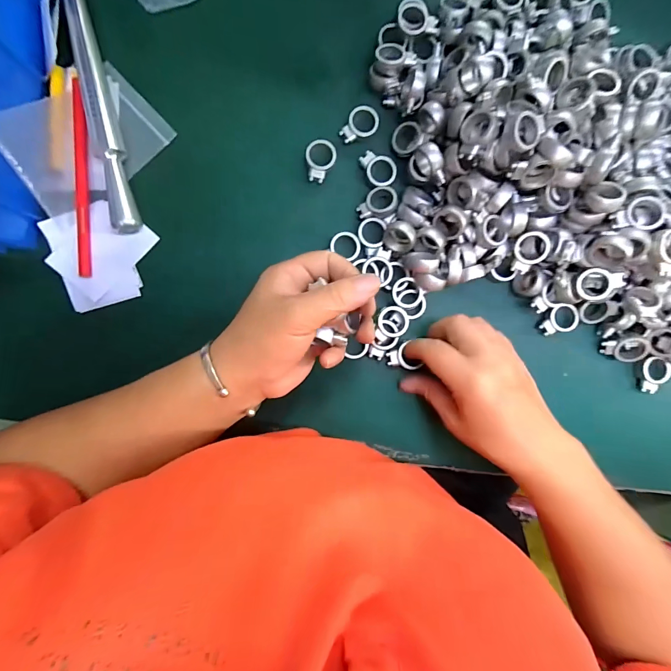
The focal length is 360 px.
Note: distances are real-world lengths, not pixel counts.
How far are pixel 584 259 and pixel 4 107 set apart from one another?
439mm

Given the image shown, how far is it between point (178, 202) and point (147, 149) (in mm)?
49

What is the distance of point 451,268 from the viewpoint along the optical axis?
0.984 ft

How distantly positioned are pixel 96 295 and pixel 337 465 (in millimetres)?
240

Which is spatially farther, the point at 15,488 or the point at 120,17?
the point at 120,17

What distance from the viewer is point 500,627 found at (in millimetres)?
172

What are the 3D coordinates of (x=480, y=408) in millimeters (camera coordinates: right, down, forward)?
(102, 52, 256)

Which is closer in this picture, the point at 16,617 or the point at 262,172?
the point at 16,617

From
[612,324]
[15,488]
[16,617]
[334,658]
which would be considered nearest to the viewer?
[16,617]

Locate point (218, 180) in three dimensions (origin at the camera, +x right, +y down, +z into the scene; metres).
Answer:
(-0.099, -0.131, 0.305)

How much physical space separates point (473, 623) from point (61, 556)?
7.09 inches

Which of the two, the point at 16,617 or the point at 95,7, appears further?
the point at 95,7

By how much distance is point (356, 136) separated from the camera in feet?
1.012

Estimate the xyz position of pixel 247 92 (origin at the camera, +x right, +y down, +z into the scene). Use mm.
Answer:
(-73, -202, 302)

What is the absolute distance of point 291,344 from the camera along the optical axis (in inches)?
8.51

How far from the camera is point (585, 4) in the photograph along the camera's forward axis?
311mm

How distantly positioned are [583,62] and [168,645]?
0.445m

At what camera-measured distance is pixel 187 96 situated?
0.987ft

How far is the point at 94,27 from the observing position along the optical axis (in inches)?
11.38

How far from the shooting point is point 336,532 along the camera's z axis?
0.183 m

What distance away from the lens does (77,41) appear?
10.96 inches

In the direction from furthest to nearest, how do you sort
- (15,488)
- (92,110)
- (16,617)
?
1. (92,110)
2. (15,488)
3. (16,617)

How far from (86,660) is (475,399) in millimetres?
233
